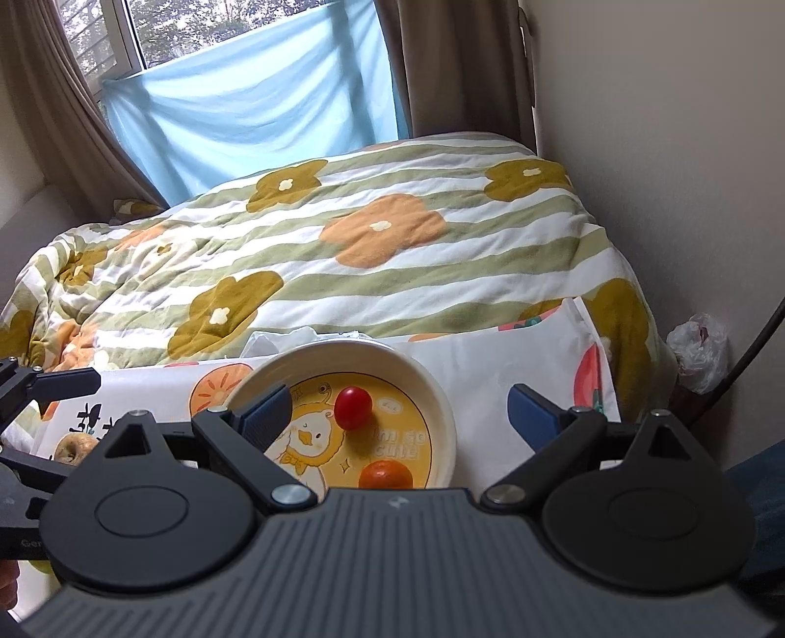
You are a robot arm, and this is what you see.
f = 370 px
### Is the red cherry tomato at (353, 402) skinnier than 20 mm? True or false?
false

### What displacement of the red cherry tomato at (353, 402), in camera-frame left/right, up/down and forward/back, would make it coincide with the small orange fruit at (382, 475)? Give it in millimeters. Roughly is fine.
right 25, then down 36, then back 56

